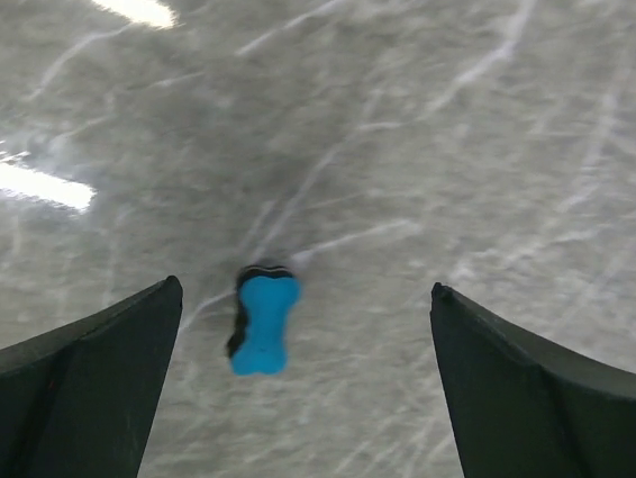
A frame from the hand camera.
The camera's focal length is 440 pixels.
(1) Camera-to-pixel (554, 476) range (meters)? Leave out the unit.
Solution: 0.076
(2) please estimate depth for pixel (50, 355)
Use meters. Leave out the unit.
Solution: 0.082
(3) From where this photo was taken, how far away is pixel (488, 177) (meters)? Leave out the unit.
Solution: 0.320
